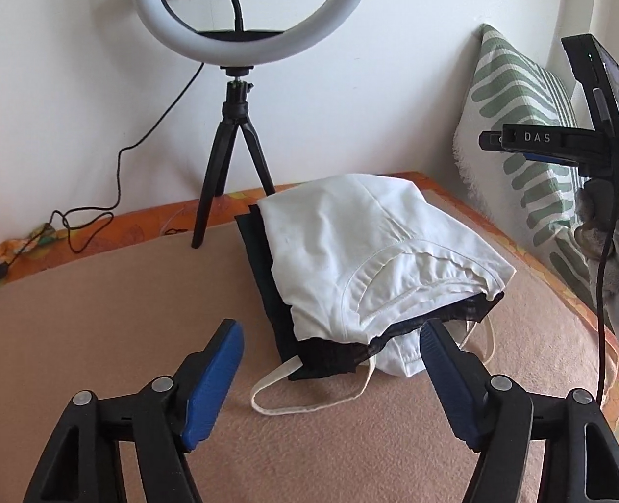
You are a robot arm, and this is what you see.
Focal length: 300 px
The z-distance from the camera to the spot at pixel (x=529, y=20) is forty-eight centimetres.
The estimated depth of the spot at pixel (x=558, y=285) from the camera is forty-one centimetres.
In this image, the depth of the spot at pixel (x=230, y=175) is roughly forty-six centimetres.
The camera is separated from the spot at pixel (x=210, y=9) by twenty-seven centimetres.
